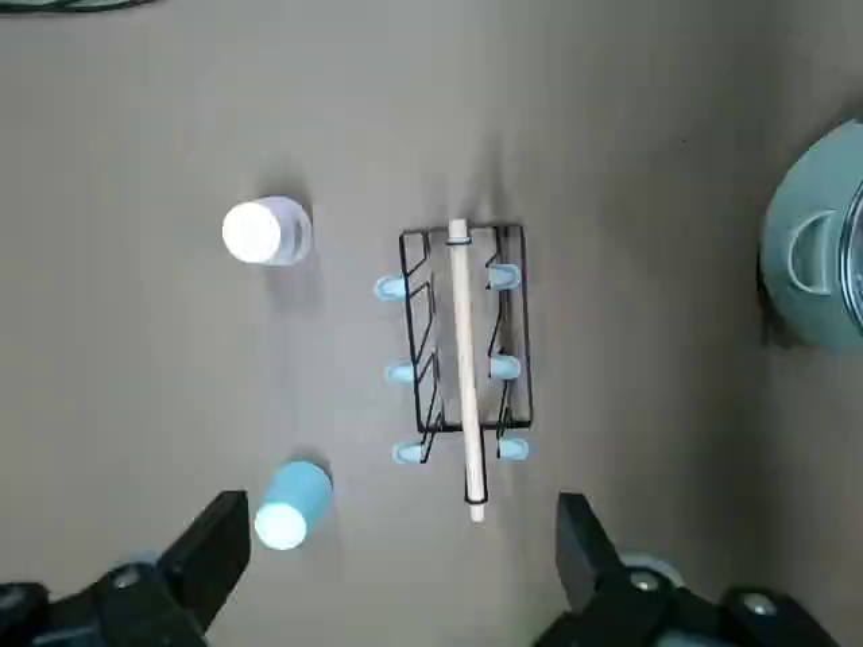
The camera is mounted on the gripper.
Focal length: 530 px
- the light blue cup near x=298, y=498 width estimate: 65 mm
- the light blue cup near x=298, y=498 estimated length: 99 mm
